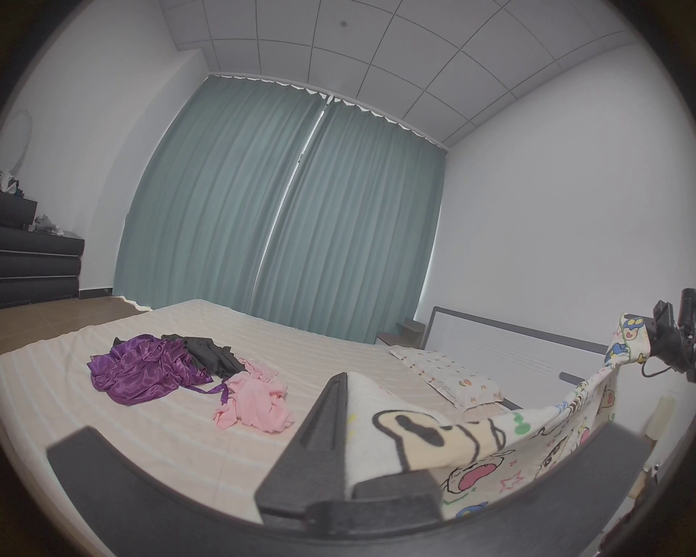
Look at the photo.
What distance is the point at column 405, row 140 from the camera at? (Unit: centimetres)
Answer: About 188.7 centimetres.
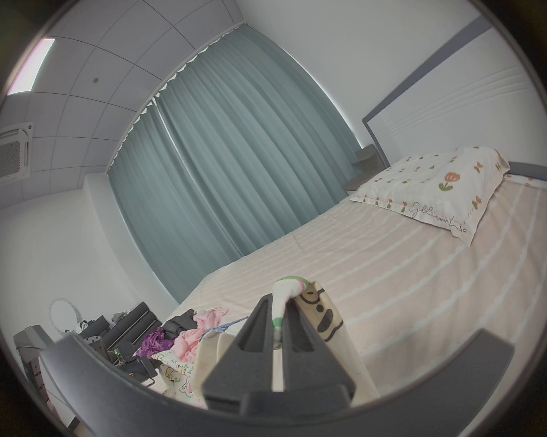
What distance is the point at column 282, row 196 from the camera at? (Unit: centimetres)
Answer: About 142.5 centimetres.
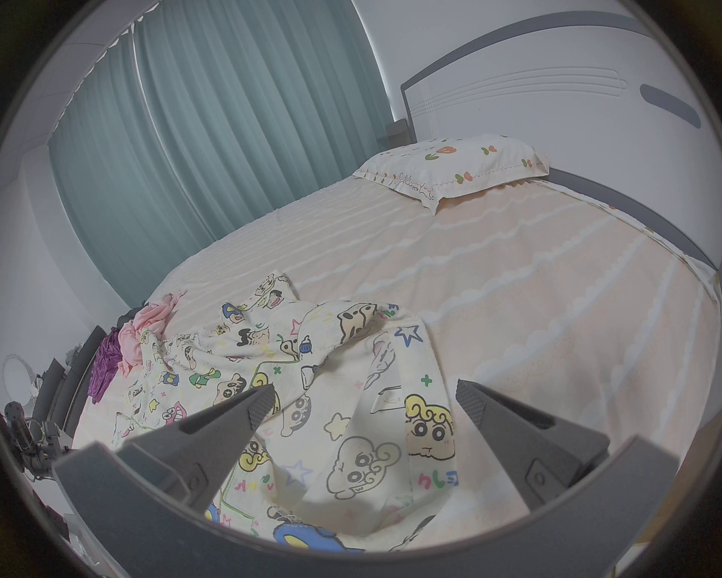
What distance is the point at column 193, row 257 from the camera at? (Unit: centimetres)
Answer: About 106.7 centimetres.
